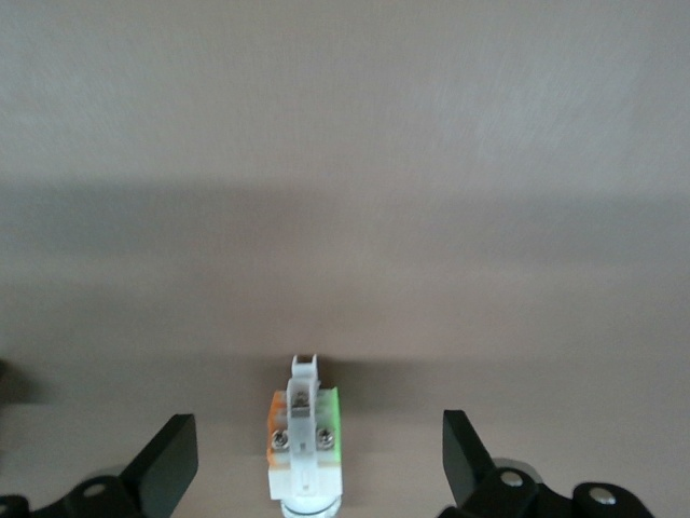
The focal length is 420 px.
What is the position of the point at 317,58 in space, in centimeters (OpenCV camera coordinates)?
(-1.2, -8.2, 16.6)

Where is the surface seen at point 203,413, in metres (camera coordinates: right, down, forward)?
(-0.070, 0.072, 0.201)

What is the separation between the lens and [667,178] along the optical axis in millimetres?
185

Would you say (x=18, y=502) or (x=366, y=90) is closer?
(x=18, y=502)

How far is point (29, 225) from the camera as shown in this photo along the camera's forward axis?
0.574 ft

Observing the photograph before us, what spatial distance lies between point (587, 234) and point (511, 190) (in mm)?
42

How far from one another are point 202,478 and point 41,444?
0.078 m

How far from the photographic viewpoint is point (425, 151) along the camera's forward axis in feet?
0.579

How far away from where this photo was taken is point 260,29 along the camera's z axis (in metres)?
0.162

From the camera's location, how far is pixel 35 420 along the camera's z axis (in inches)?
7.73

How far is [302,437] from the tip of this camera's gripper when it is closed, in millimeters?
15

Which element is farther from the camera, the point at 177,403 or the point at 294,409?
the point at 177,403

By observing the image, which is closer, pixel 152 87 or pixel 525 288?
pixel 152 87

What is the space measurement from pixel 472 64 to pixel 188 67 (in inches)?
4.49

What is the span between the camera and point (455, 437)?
0.131 m

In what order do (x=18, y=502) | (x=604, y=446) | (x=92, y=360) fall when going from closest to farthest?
1. (x=18, y=502)
2. (x=92, y=360)
3. (x=604, y=446)

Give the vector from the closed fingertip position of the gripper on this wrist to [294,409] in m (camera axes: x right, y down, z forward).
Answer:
(-0.012, -0.002, 0.007)

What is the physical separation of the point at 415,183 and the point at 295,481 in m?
0.136

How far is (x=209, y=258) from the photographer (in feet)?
0.599

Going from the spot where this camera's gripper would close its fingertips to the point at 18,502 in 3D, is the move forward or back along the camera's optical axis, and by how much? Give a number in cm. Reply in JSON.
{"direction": "back", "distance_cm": 6.6}

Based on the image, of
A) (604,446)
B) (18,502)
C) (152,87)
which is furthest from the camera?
(604,446)

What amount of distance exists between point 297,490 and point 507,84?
19.1 centimetres

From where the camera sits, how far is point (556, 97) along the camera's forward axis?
0.571 feet

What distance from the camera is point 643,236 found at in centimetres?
19.1

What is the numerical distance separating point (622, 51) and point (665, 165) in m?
0.053

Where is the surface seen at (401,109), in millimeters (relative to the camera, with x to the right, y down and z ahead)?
(22, -64, 172)

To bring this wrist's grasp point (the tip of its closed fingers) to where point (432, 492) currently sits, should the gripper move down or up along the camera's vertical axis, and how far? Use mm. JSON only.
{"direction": "down", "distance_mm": 58}
